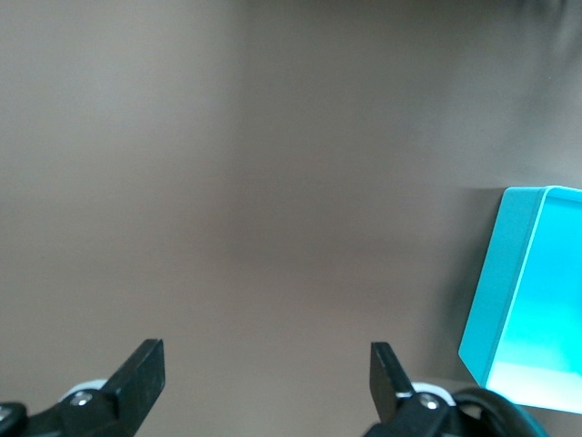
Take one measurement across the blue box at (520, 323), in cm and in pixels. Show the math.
Physical span: about 32.0 cm
Opposite edges: (520, 188), (520, 403)
Apparent span = 403 - 188 = 215 px
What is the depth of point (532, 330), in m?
0.603
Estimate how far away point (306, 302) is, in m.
0.580
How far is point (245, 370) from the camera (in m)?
0.598
